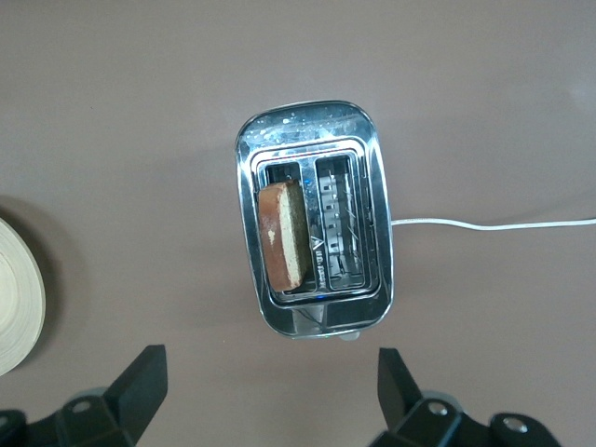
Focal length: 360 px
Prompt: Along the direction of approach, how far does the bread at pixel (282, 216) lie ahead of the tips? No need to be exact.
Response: 18 centimetres

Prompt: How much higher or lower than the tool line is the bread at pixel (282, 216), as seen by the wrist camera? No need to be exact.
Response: 5 centimetres up

